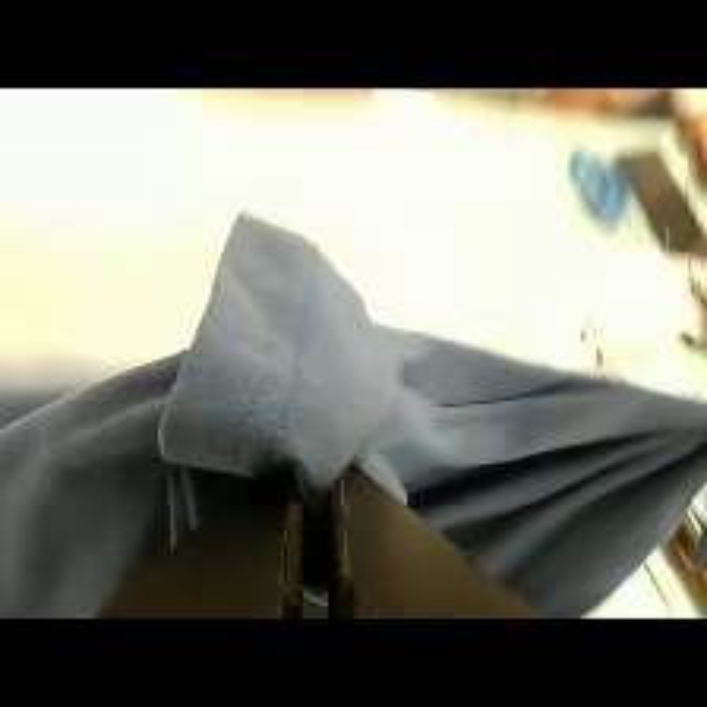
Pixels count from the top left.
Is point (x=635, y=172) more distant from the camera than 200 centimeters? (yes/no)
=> no
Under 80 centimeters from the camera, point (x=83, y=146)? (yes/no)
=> yes
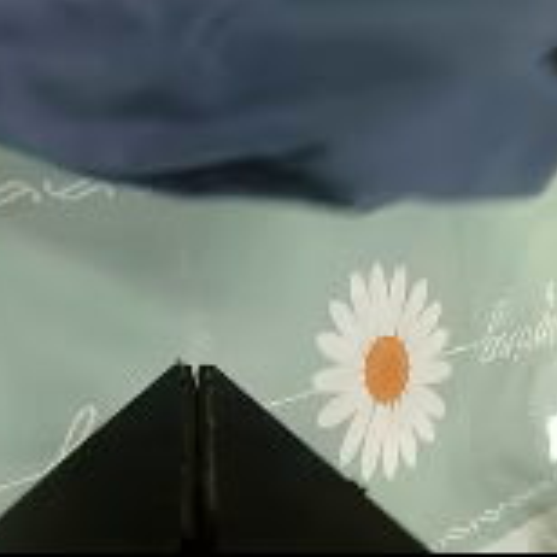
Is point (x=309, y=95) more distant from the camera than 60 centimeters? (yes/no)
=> no
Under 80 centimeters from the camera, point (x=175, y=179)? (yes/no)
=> yes
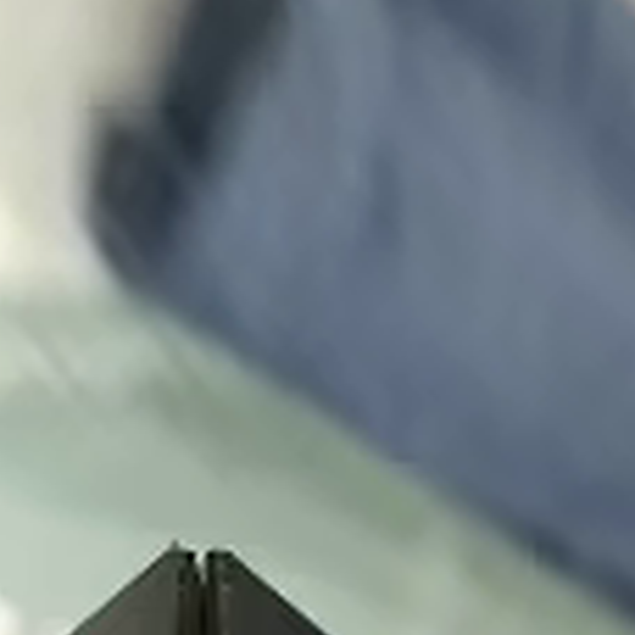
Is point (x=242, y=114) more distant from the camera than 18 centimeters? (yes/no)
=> yes
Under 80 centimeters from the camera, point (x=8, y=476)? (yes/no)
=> yes
